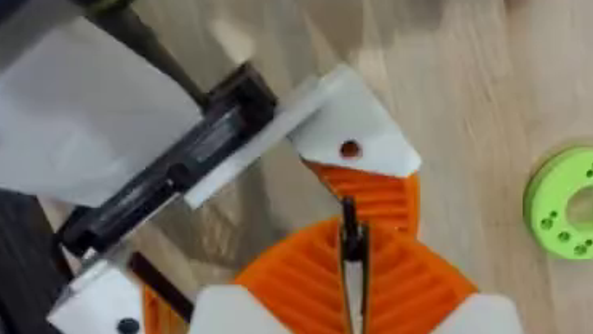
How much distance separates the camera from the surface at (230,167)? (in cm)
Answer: The depth is 23.4 centimetres.
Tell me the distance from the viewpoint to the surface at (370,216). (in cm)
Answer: Roughly 26.6 centimetres from the viewpoint.
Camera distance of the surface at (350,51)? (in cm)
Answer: The surface at (350,51) sits about 41.4 centimetres away.
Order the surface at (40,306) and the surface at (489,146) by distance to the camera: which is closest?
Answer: Going with the surface at (489,146).
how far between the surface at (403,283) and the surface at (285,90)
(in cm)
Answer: About 27.2 centimetres apart.
